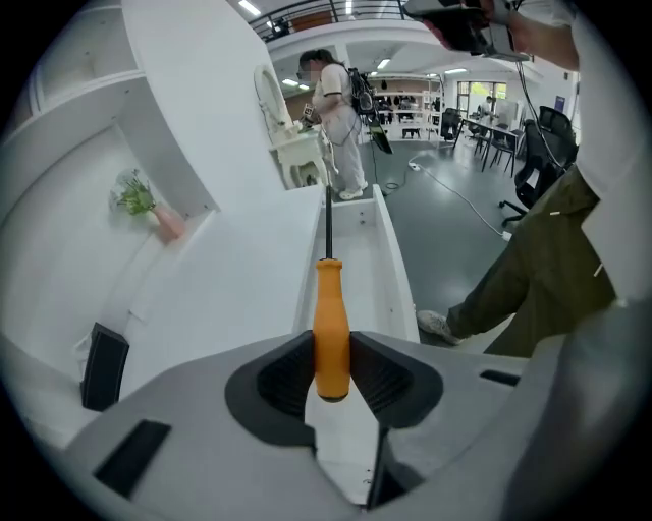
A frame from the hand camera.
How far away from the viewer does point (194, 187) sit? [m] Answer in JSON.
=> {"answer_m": 0.377}
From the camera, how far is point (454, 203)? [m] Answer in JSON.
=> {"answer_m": 1.427}
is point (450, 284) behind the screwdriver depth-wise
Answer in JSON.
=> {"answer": true}
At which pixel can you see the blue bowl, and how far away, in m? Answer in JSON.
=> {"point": null, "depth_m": null}
